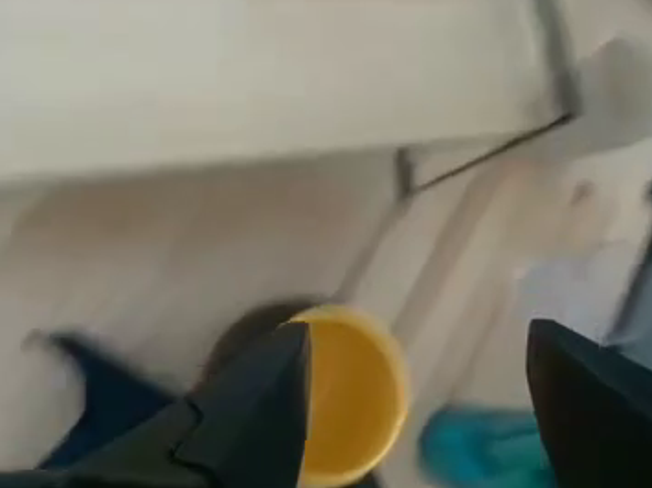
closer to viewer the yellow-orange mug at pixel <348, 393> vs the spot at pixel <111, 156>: The spot at pixel <111, 156>.
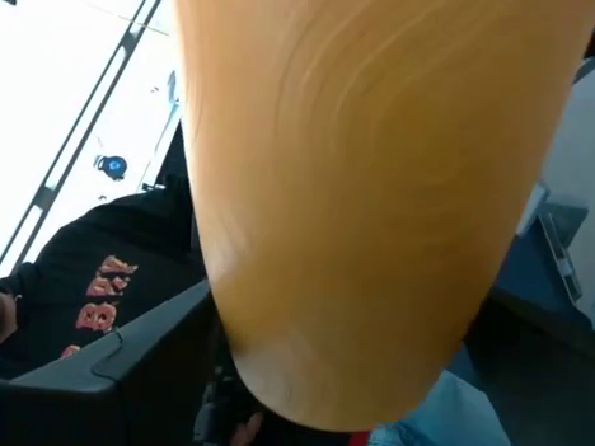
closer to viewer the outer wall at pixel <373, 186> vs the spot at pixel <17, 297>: The outer wall at pixel <373, 186>.
